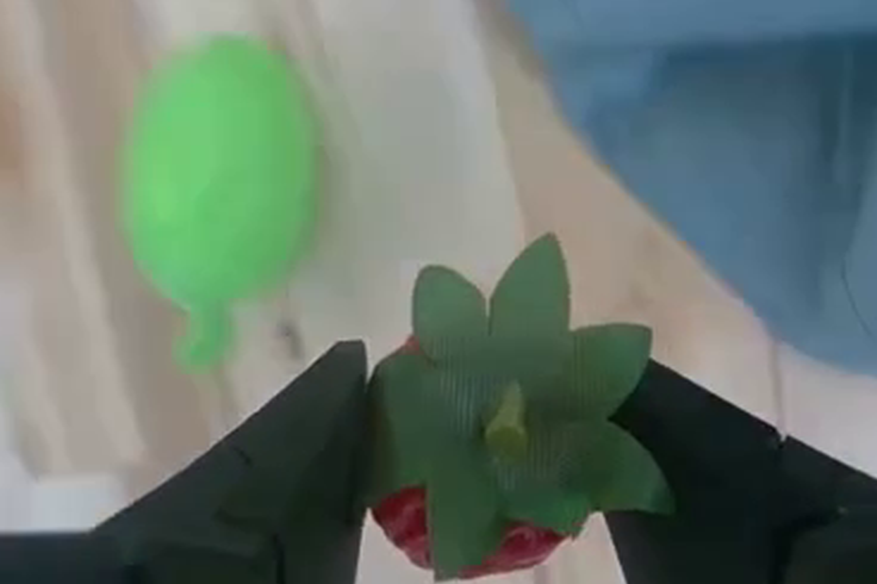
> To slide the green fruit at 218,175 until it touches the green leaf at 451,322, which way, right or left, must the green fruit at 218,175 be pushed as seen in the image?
Right
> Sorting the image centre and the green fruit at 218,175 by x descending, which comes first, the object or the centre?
The centre
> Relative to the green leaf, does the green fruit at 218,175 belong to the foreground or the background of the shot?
The background
